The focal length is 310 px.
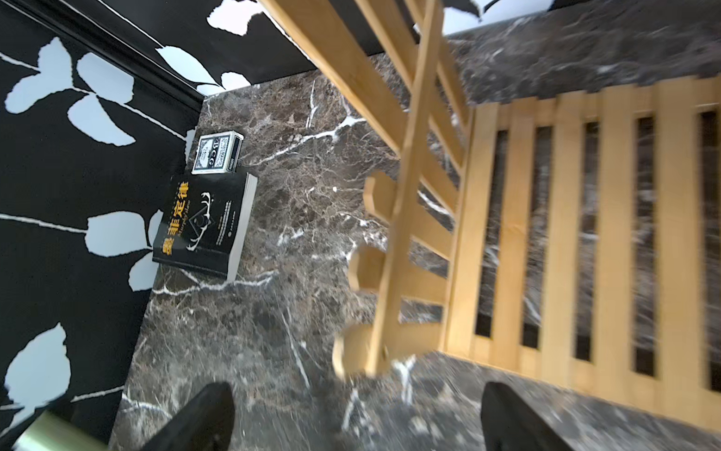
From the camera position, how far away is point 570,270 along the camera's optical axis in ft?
0.759

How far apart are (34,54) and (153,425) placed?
520mm

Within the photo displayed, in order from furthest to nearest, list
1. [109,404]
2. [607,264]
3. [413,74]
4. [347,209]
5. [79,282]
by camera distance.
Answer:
[109,404] > [79,282] > [347,209] > [607,264] > [413,74]

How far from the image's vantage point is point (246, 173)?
44.4 centimetres

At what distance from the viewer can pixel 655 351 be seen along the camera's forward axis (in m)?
0.205

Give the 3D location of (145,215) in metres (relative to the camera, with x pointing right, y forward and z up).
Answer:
(-0.390, 0.552, 0.018)

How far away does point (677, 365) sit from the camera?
0.195 metres

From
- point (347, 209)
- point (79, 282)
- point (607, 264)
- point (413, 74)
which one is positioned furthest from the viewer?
point (79, 282)

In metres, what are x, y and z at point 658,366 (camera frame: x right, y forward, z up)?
(0.184, 0.200, -0.081)

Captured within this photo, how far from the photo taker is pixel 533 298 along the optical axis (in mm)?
248

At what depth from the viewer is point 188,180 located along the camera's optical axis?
520 mm

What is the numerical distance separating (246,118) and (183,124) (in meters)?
0.186

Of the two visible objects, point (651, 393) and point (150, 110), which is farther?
point (150, 110)

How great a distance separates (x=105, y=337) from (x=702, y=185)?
75.0cm

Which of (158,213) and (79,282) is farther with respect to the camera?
(158,213)

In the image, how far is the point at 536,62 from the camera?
29.6cm

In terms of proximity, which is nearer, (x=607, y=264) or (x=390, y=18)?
(x=390, y=18)

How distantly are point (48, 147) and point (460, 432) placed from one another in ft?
2.048

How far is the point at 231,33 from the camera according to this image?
42.1 centimetres

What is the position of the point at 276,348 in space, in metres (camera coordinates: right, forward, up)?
(-0.102, 0.374, -0.138)

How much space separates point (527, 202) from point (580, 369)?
0.116 m

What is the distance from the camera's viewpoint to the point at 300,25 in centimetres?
11.0

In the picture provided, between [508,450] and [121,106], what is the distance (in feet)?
2.168
